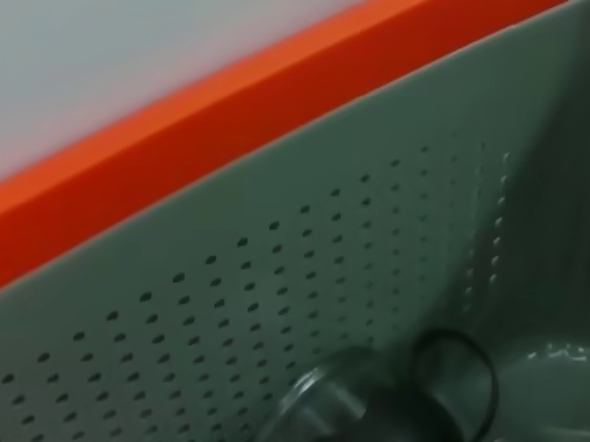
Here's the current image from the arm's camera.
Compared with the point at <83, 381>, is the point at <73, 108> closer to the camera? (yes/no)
yes
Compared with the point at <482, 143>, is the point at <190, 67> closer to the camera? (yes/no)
yes
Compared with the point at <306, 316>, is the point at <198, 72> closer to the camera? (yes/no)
yes
